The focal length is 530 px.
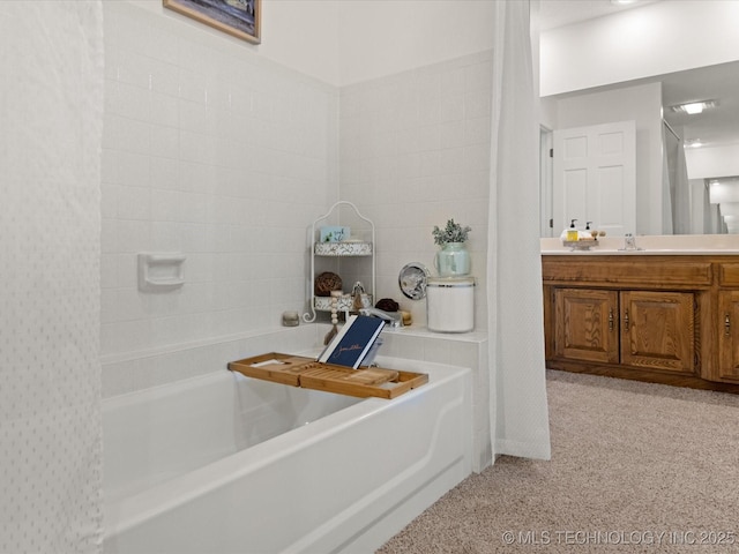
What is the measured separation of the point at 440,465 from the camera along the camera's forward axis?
189 centimetres

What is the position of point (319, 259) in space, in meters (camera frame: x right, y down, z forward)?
(-0.26, -0.09, 2.75)

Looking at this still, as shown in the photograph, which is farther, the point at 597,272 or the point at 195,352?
the point at 597,272

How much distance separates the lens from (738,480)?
6.55ft

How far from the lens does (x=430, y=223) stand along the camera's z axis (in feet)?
8.25

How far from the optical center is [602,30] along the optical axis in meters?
4.07

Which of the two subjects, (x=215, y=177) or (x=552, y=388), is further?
(x=552, y=388)

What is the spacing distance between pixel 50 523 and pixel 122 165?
1.35 metres

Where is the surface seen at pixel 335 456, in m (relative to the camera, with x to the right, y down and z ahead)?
(-0.09, 0.48, 1.42)

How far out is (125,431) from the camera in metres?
1.69

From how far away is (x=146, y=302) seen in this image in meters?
1.95

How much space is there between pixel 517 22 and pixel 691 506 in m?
1.90

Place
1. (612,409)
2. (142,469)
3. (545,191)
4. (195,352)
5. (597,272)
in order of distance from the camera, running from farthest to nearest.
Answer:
(545,191) > (597,272) > (612,409) > (195,352) > (142,469)

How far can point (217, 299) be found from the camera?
221cm

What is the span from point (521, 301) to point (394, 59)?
4.47 feet

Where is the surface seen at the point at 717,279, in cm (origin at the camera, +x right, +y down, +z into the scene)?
(206, 2, 314)

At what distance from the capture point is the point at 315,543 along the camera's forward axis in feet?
4.39

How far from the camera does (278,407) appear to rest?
7.18 feet

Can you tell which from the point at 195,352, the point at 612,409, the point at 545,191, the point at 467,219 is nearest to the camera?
the point at 195,352

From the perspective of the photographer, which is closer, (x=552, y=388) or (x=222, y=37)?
(x=222, y=37)

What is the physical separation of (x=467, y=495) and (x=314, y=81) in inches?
79.9

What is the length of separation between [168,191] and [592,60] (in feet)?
11.6

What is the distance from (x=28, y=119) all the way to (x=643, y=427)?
9.09 feet
